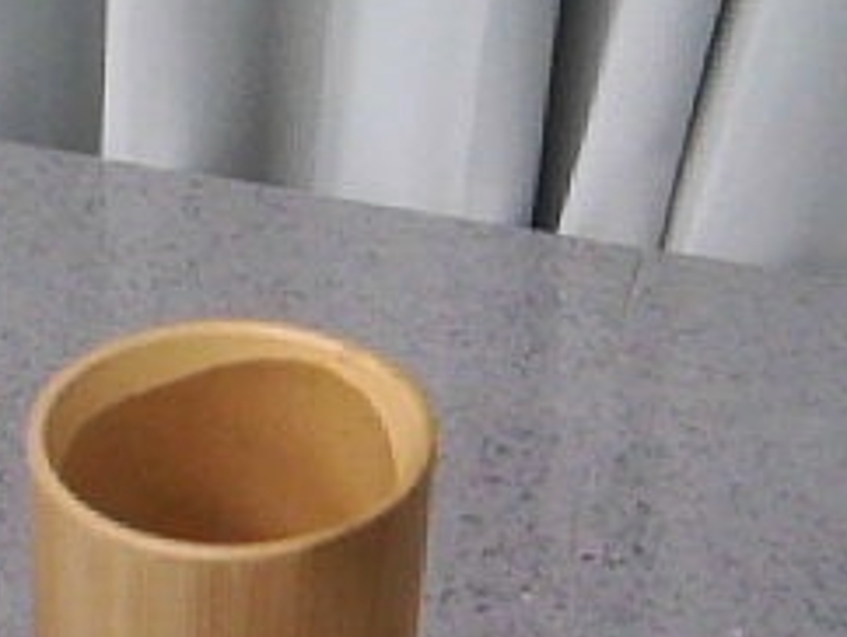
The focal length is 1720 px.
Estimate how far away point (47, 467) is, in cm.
31.9
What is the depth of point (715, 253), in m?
0.683
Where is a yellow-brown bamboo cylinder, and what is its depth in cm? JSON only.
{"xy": [229, 470], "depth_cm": 38.0}
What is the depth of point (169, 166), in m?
0.736
